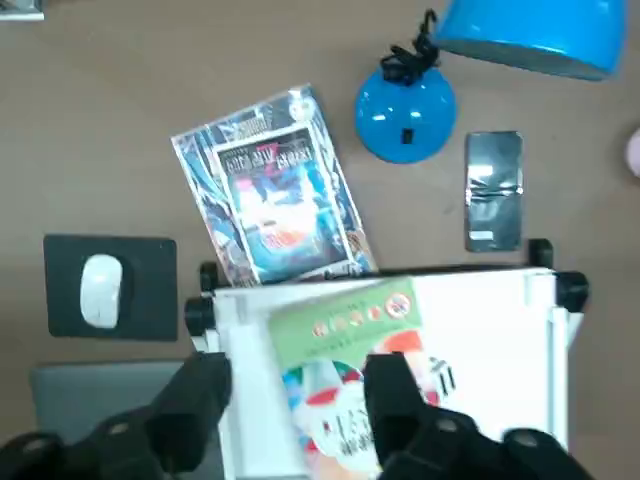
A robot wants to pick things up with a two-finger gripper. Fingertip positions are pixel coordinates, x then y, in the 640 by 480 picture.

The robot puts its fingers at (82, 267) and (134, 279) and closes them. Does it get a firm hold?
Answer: Yes

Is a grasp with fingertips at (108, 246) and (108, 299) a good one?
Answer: No

